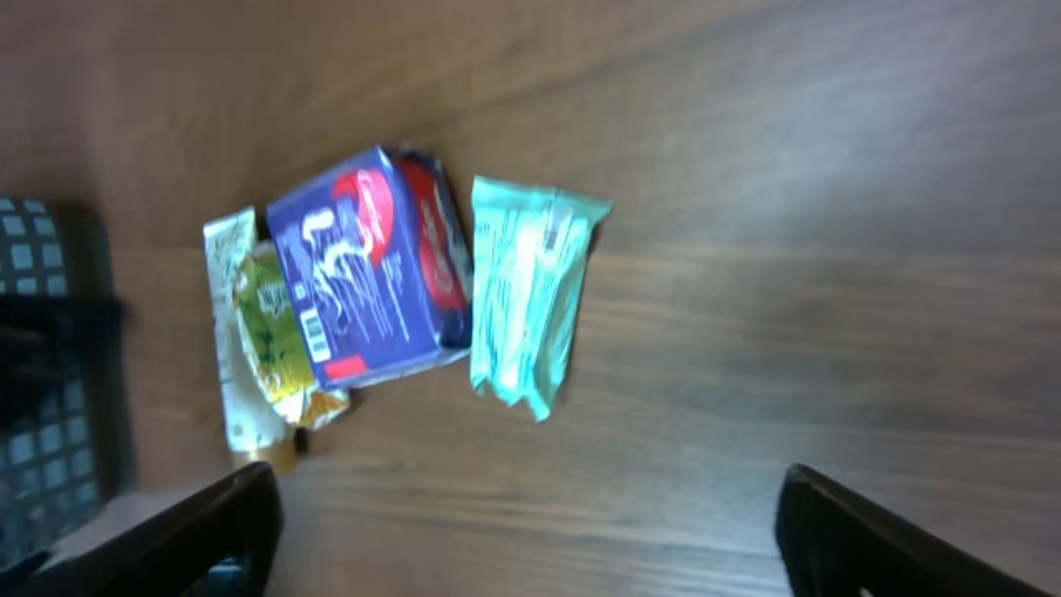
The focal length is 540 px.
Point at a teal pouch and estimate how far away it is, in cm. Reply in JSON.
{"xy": [536, 221], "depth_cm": 30.0}
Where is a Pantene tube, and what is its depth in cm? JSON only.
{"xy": [256, 428], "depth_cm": 41.9}
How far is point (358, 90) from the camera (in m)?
0.374
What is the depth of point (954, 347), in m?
0.236
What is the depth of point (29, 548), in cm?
52.0
